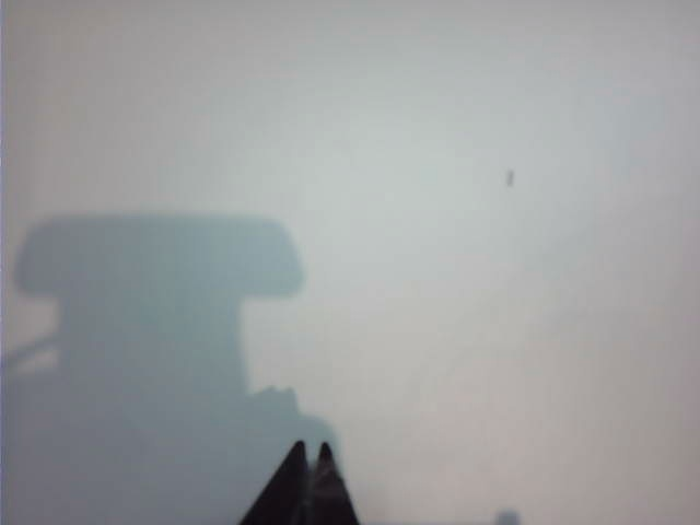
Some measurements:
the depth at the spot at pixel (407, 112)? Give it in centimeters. around 16.2 centimeters
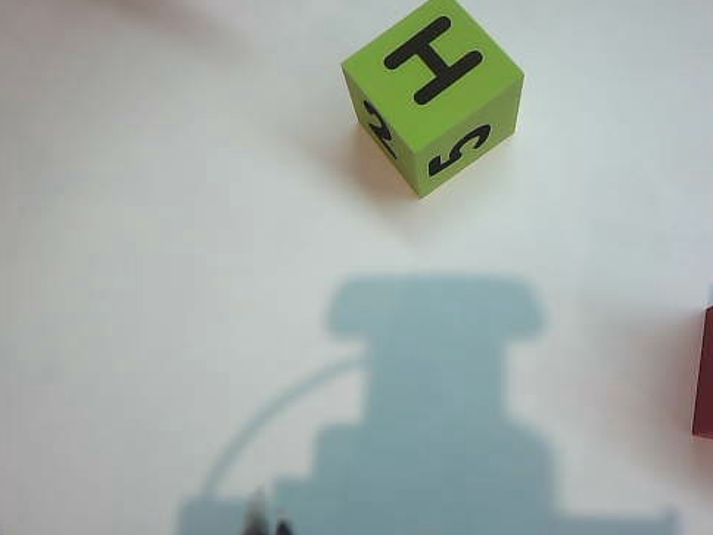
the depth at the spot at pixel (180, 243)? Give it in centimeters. around 31.4 centimeters
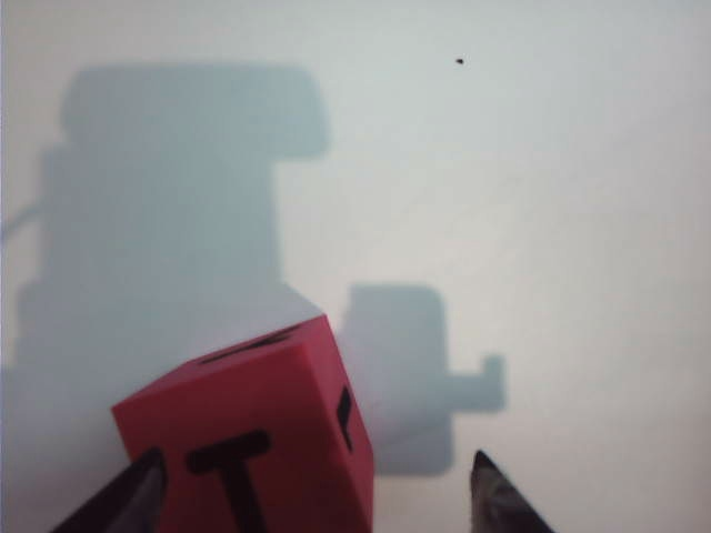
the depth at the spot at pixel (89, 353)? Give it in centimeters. around 17.3 centimeters
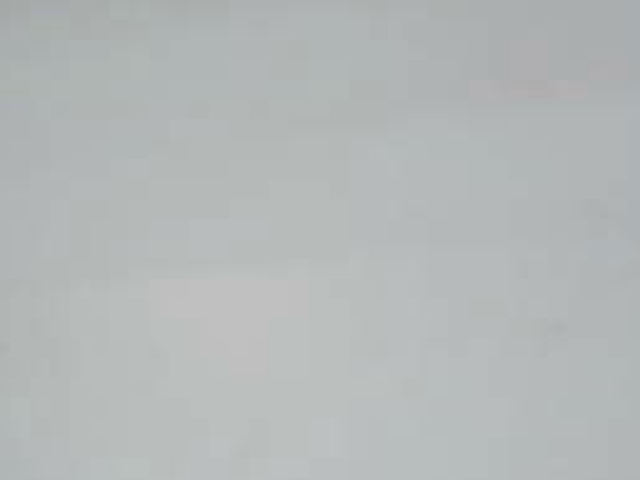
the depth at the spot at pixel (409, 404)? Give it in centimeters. around 27.3 centimeters
